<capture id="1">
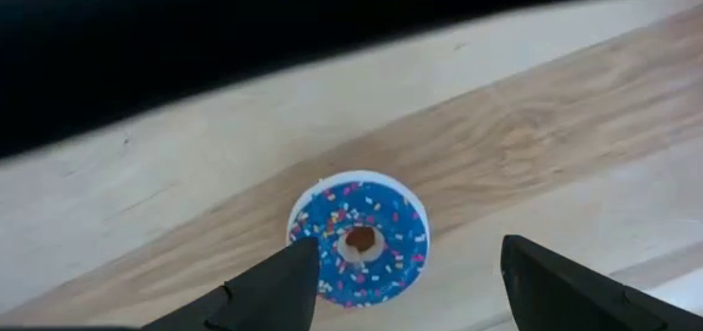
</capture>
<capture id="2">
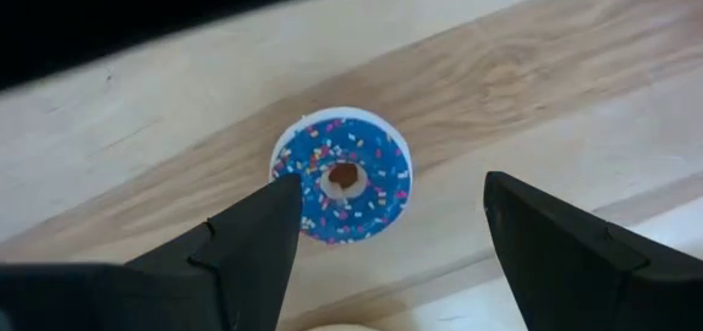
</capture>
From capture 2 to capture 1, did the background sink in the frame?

yes

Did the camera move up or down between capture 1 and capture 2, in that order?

down

